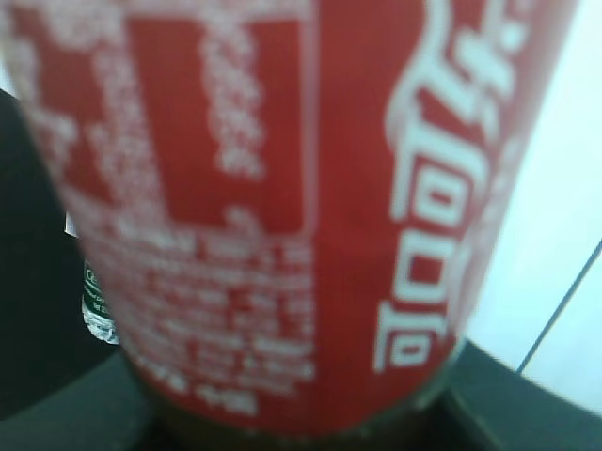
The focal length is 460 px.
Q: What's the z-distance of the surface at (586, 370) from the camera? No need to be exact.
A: 32 cm.
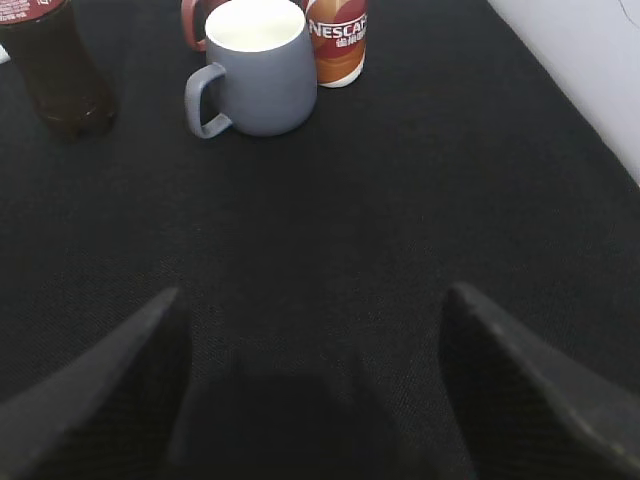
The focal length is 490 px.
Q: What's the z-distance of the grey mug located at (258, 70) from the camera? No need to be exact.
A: 32 cm.
